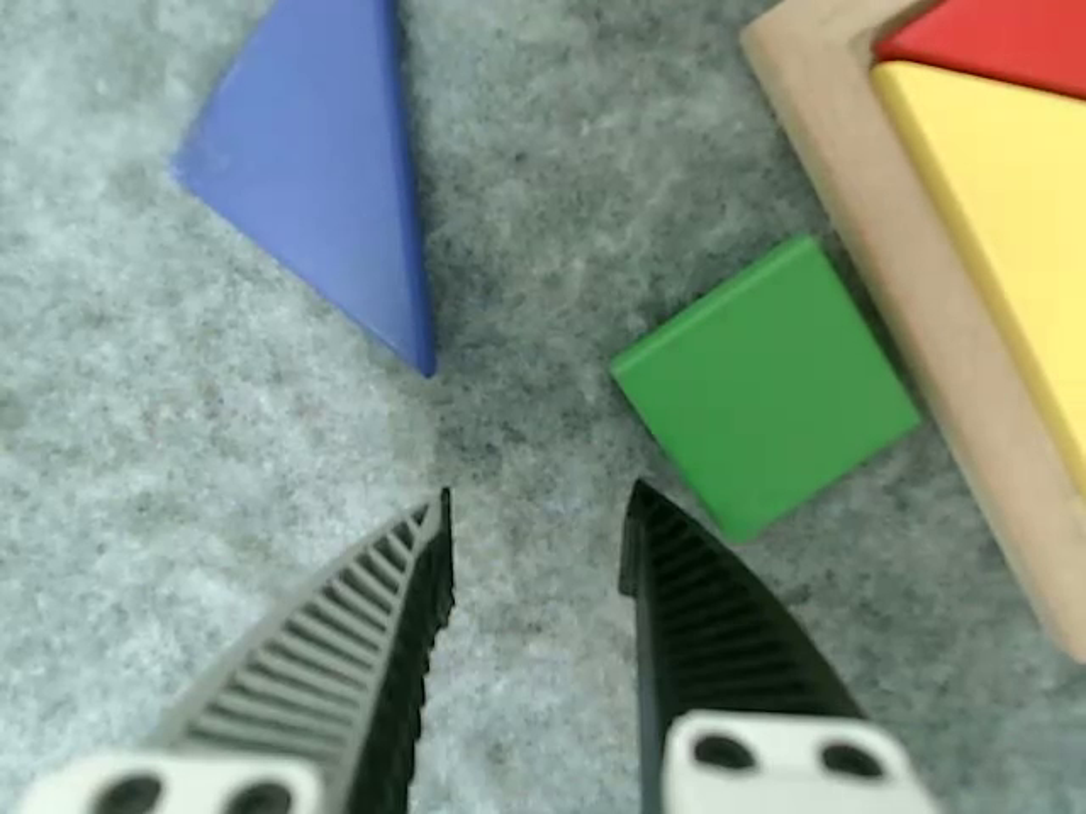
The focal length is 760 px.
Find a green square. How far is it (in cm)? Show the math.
Position in the image: (767, 389)
Edge pixels: (669, 456), (865, 323)
Apparent size = √((865 − 669)² + (456 − 323)²) = 237 px
True size ≈ 3.6 cm
Distance from the camera = focal length × true size / apparent size = 760 × 3.6 / 237 = 11.5 cm
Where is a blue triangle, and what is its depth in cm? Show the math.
Position in the image: (296, 151)
Edge pixels: (208, 205), (413, 181)
Apparent size = √((413 − 208)² + (205 − 181)²) = 206 px
True size ≈ 3.0 cm
Distance from the camera = focal length × true size / apparent size = 760 × 3.0 / 206 = 11.1 cm
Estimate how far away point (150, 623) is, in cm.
13.9
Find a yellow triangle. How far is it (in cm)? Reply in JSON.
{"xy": [996, 148], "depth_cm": 11.0}
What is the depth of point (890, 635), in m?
0.142
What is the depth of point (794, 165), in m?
0.120
